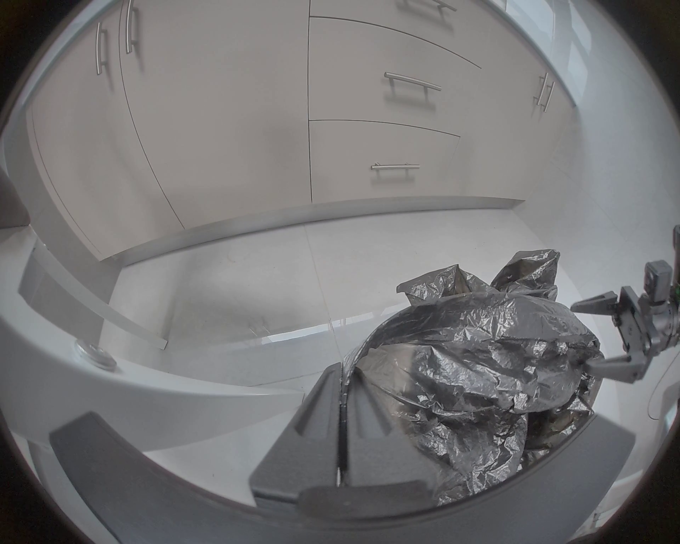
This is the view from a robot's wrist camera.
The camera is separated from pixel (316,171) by 429 millimetres.
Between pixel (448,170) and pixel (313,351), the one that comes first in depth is pixel (313,351).
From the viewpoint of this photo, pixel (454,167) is 506 millimetres away.
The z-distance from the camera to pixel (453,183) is 565 millimetres.
